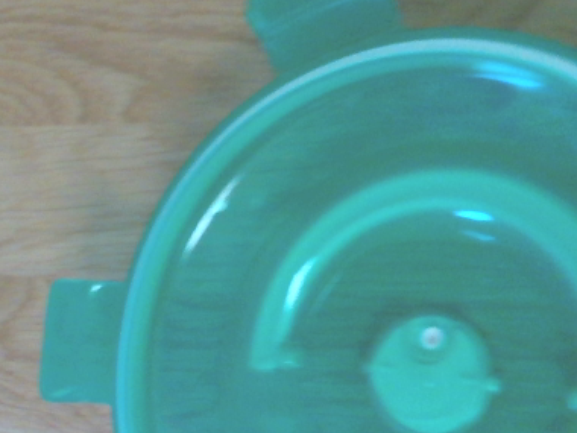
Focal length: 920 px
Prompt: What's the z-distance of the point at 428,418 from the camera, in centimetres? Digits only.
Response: 22.9

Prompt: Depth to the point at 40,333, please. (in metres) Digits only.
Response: 0.298

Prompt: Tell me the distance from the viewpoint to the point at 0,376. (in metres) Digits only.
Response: 0.306

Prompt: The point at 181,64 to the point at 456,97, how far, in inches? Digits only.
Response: 3.5

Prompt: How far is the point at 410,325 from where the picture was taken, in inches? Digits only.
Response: 9.1

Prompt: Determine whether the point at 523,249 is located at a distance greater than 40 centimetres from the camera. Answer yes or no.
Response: no

